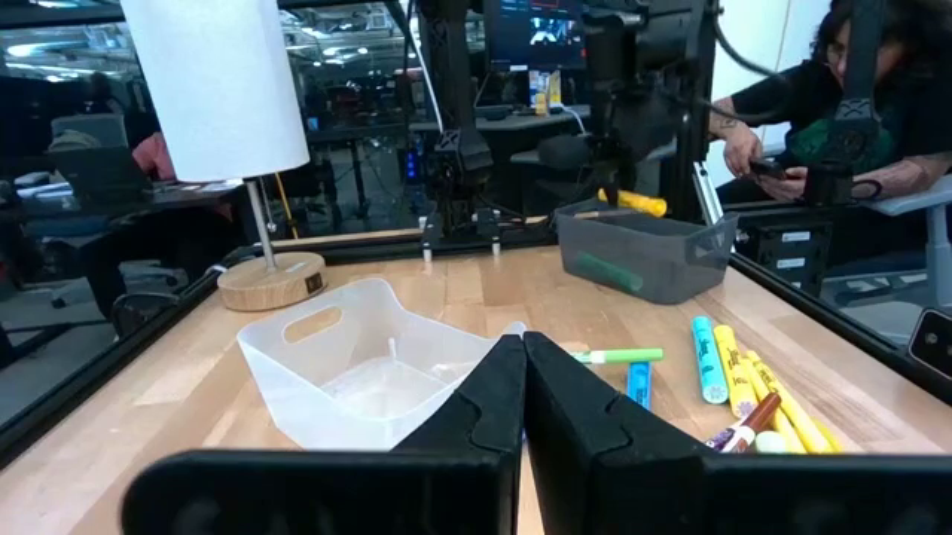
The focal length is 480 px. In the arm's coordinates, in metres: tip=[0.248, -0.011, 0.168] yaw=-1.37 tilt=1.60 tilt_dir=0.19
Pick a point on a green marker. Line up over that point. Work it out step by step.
Green marker: at (616, 355)
Where the gripper would land: below the image
Gap right in the image ~ 0.098 m
Gap up in the image ~ 0.272 m
Image right, in the arm's axes = (cos(yaw), sin(yaw)) = (cos(-1.37), sin(-1.37)) = (0.199, -0.980)
Image up, in the arm's axes = (-sin(yaw), cos(yaw)) = (0.980, 0.199)
Move = gap right * image right + gap up * image up = 0.098 * (0.199, -0.980) + 0.272 * (0.980, 0.199) = (0.286, -0.042) m
Goal = tip + move = (0.248, -0.011) + (0.286, -0.042) = (0.534, -0.053) m
Distance to move = sqrt(0.286**2 + (-0.042)**2) = 0.289 m
Lined up before the move (within 0.02 m)? 0.289 >= 0.02, so no
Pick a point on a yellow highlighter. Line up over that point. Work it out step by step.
Yellow highlighter: at (781, 422)
Where the gripper would land: below the image
Gap right in the image ~ 0.192 m
Gap up in the image ~ 0.188 m
Image right, in the arm's axes = (cos(yaw), sin(yaw)) = (cos(-1.37), sin(-1.37)) = (0.199, -0.980)
Image up, in the arm's axes = (-sin(yaw), cos(yaw)) = (0.980, 0.199)
Move = gap right * image right + gap up * image up = 0.192 * (0.199, -0.980) + 0.188 * (0.980, 0.199) = (0.222, -0.151) m
Goal = tip + move = (0.248, -0.011) + (0.222, -0.151) = (0.470, -0.162) m
Distance to move = sqrt(0.222**2 + (-0.151)**2) = 0.268 m
Lined up before the move (within 0.02 m)? 0.268 >= 0.02, so no
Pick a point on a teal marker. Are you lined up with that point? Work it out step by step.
Teal marker: at (705, 347)
Where the gripper would land: below the image
Gap right in the image ~ 0.180 m
Gap up in the image ~ 0.285 m
Image right, in the arm's axes = (cos(yaw), sin(yaw)) = (cos(-1.37), sin(-1.37)) = (0.199, -0.980)
Image up, in the arm's axes = (-sin(yaw), cos(yaw)) = (0.980, 0.199)
Move = gap right * image right + gap up * image up = 0.180 * (0.199, -0.980) + 0.285 * (0.980, 0.199) = (0.315, -0.120) m
Goal = tip + move = (0.248, -0.011) + (0.315, -0.120) = (0.563, -0.131) m
Distance to move = sqrt(0.315**2 + (-0.120)**2) = 0.337 m
Lined up (within 0.02 m)? 0.337 >= 0.02, so no
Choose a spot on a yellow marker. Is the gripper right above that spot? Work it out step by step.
Yellow marker: at (738, 385)
Where the gripper would land: below the image
Gap right in the image ~ 0.184 m
Gap up in the image ~ 0.232 m
Image right, in the arm's axes = (cos(yaw), sin(yaw)) = (cos(-1.37), sin(-1.37)) = (0.199, -0.980)
Image up, in the arm's axes = (-sin(yaw), cos(yaw)) = (0.980, 0.199)
Move = gap right * image right + gap up * image up = 0.184 * (0.199, -0.980) + 0.232 * (0.980, 0.199) = (0.264, -0.134) m
Goal = tip + move = (0.248, -0.011) + (0.264, -0.134) = (0.512, -0.145) m
Distance to move = sqrt(0.264**2 + (-0.134)**2) = 0.296 m
Lined up (within 0.02 m)? 0.296 >= 0.02, so no
